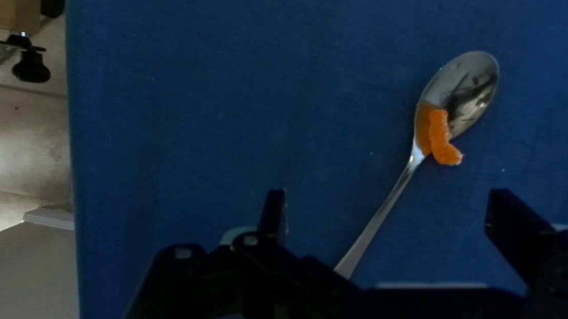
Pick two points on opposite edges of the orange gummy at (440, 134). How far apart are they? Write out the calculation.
Real span: about 3.2 cm
Endpoints: (431, 110), (451, 164)
Span in pixels = sqrt((451 - 431)^2 + (164 - 110)^2) = 58 px
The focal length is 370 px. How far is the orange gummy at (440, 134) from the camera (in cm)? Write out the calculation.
Distance = focal length * real span / span in pixels = 370 * 3.2 / 58 = 20.4 cm
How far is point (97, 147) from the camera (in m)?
0.214
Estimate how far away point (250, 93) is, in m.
0.211
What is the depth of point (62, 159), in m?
1.099
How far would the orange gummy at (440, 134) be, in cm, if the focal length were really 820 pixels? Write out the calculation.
Distance = focal length * real span / span in pixels = 820 * 3.2 / 58 = 45.2 cm
